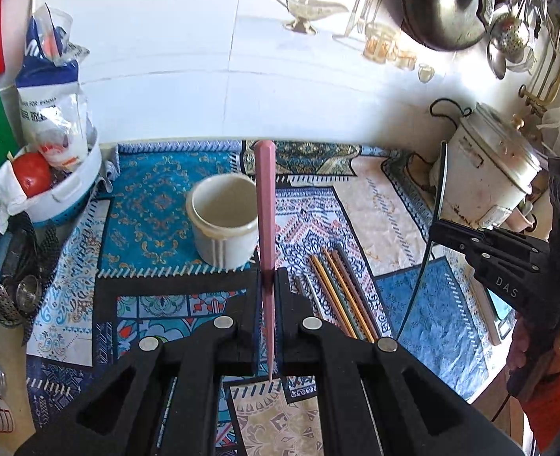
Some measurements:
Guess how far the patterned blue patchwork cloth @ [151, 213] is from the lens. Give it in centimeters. 33.7 cm
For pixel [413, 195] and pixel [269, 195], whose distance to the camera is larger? pixel [413, 195]
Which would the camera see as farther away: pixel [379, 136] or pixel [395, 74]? pixel [379, 136]
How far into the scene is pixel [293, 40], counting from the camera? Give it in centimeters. 29.0 cm
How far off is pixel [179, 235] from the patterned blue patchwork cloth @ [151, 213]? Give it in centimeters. 6.4 cm
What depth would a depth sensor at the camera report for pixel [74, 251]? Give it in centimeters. 26.5 cm
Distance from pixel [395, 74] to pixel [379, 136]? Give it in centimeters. 15.4 cm
